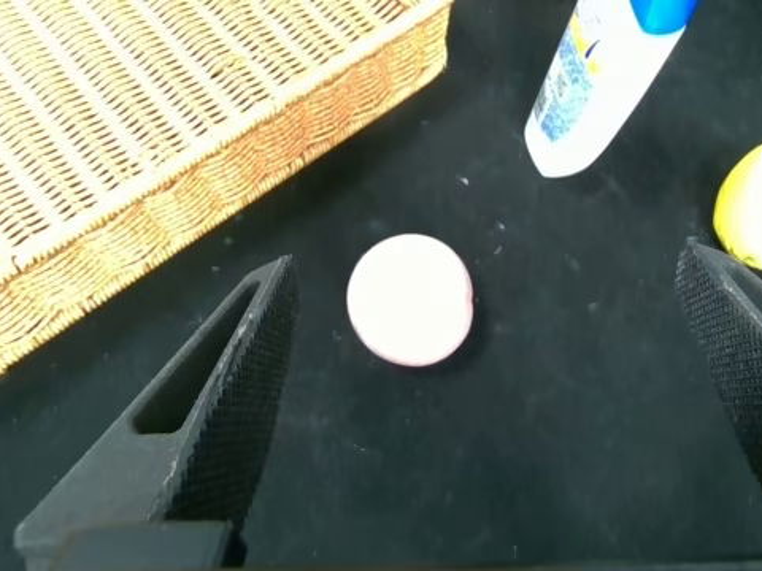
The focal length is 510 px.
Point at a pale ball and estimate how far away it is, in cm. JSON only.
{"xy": [408, 300], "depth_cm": 25.9}
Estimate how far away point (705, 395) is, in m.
0.297
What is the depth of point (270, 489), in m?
0.258
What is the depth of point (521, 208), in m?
0.321
